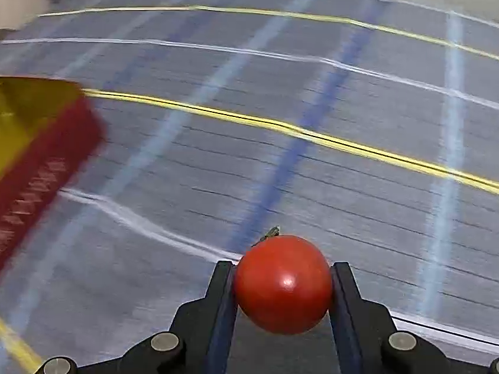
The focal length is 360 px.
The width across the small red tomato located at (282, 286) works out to 3.0 centimetres.
